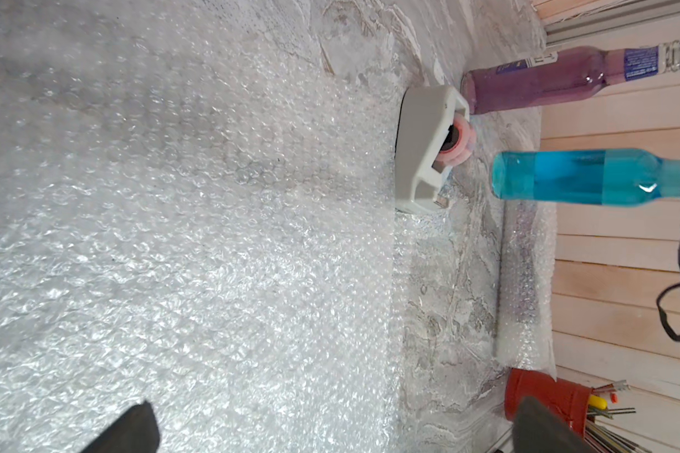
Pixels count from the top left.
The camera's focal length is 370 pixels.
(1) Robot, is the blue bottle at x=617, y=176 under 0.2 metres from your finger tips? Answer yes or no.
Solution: no
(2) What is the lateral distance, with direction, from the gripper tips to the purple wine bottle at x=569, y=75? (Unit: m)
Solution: It's 0.245 metres to the right.
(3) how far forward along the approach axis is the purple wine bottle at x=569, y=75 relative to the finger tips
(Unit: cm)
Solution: Looks like 33.6 centimetres.
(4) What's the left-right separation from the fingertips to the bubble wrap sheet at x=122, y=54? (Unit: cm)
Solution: Something like 10.9 centimetres to the left.
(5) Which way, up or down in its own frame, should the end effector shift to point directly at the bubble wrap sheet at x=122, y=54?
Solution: Shift up.
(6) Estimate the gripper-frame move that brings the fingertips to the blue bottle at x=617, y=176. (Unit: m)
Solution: It's 0.264 metres to the right, 0.047 metres down and 0.256 metres forward.
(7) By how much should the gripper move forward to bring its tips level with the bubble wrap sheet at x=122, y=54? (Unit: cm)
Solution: 14.3 centimetres forward.
